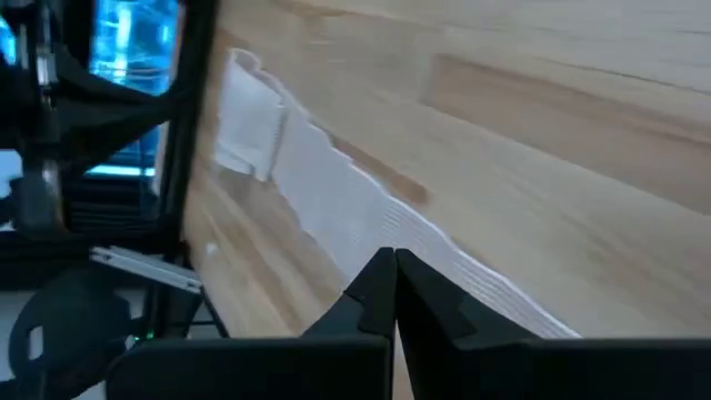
- Quick one: how much further out is the spot at pixel (94, 152) than the spot at pixel (643, 107)? Roughly is fine. Write numbers in words.
- twelve centimetres
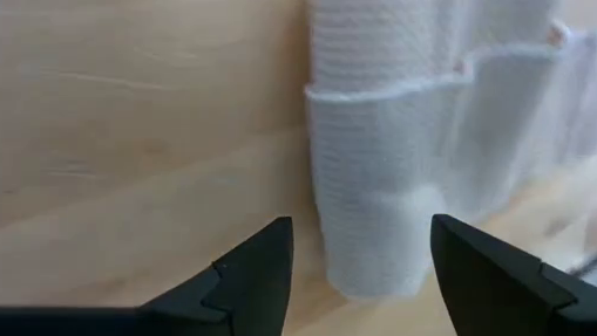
- Quick one: how much further out is the spot at pixel (296, 280) than the spot at pixel (68, 108)? Roughly is fine. Write numbers in words.
- five centimetres
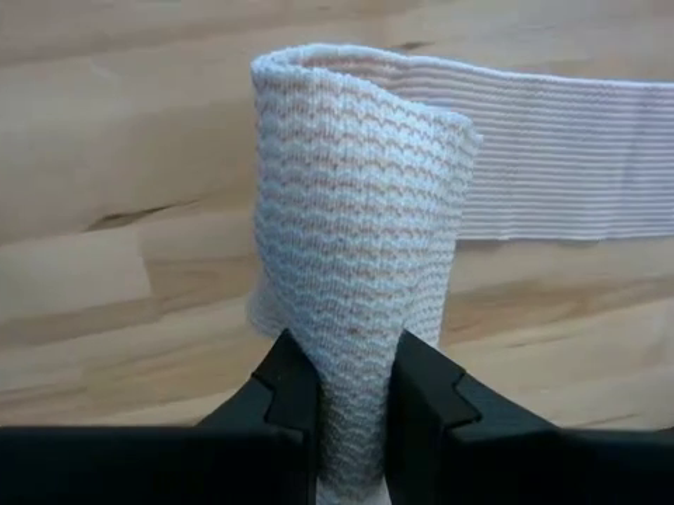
- Quick one: how much further out is the spot at pixel (605, 246) than the spot at pixel (504, 142)? Roughly is fine. Write numbers in words.
- three centimetres
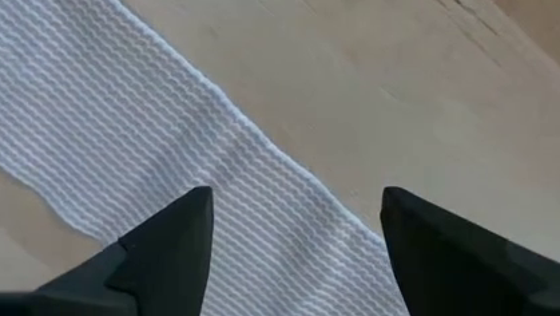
- Quick one: how much further out is the spot at pixel (24, 210) than the spot at pixel (182, 221)? Roughly is fine. Write numbers in words.
- seven centimetres
